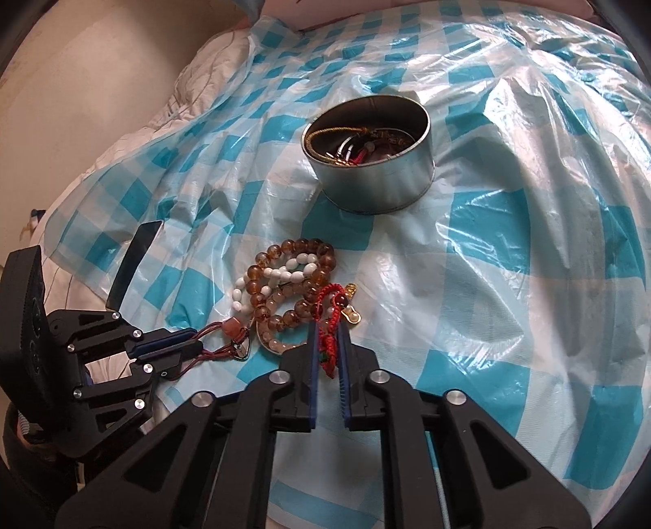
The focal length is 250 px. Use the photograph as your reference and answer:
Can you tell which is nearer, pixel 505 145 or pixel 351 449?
pixel 351 449

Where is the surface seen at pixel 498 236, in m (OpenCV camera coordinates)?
(0.106, -0.017, 0.124)

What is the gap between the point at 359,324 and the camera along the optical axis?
0.139 meters

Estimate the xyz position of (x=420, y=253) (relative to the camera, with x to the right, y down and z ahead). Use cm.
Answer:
(5.8, -0.7, 14.1)

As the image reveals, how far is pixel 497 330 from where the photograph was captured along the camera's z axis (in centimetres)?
9.9

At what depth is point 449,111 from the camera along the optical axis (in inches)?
6.87

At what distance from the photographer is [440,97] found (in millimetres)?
187

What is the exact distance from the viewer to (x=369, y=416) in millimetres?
65

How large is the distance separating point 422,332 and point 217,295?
0.161m

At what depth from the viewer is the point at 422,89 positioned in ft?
0.670

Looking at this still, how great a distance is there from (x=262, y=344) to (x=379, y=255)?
3.87 inches

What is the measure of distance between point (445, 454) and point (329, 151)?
0.701ft

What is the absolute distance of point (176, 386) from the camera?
14.1 cm

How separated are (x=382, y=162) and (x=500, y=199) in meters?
0.082

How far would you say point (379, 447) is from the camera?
0.302ft

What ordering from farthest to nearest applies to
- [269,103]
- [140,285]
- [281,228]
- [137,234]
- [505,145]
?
[269,103] → [137,234] → [140,285] → [281,228] → [505,145]

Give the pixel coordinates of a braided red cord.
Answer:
[332, 323]

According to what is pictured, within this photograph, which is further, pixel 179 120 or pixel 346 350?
pixel 179 120
